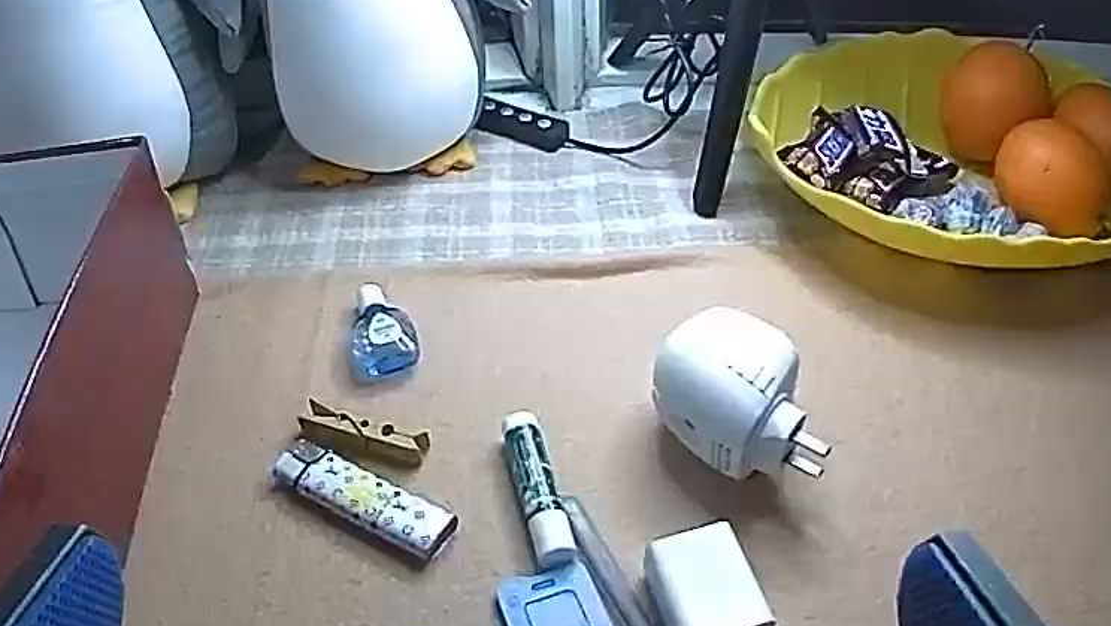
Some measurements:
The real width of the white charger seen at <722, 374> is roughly 2.3 in.
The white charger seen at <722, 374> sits 13.9 in from the camera.
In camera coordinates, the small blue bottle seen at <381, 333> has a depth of 16.9 in.
